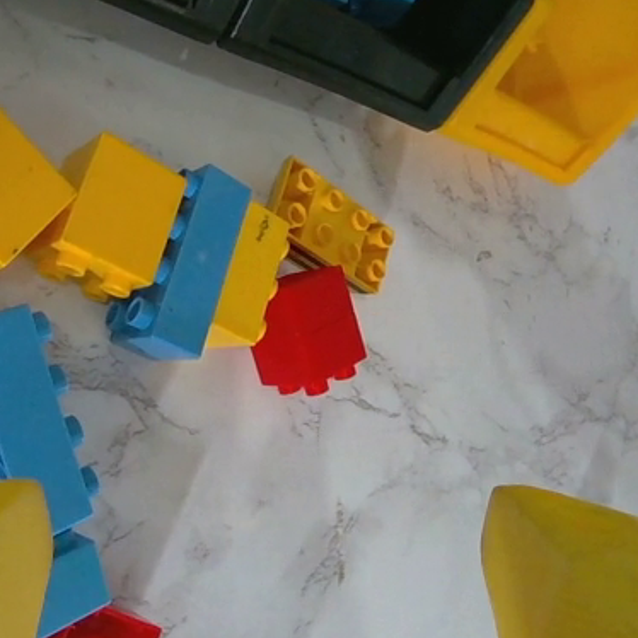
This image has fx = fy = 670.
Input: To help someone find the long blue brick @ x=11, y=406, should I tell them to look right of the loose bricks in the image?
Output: no
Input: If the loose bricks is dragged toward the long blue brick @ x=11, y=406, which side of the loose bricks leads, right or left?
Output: left
